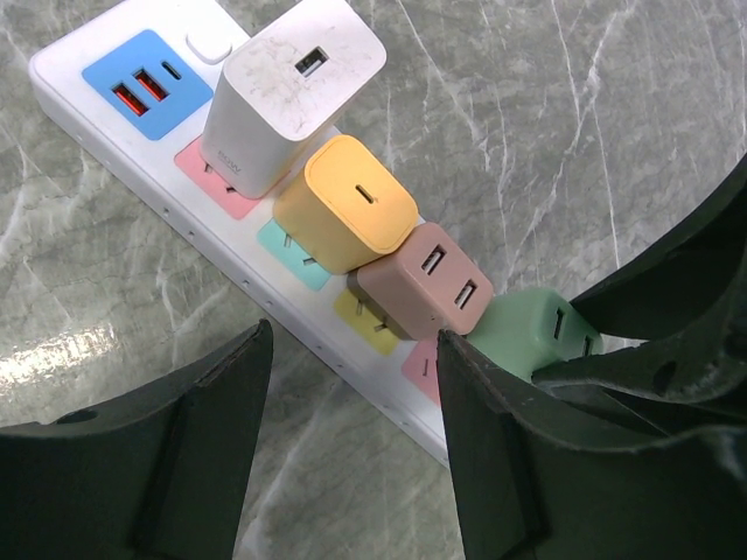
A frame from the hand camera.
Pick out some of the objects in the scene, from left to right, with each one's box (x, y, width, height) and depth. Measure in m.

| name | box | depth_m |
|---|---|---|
| white power strip | [29, 0, 419, 466] | 0.179 |
| white charger | [202, 0, 184, 198] | 0.137 |
| yellow charger | [273, 135, 145, 139] | 0.154 |
| pink charger | [348, 223, 146, 118] | 0.160 |

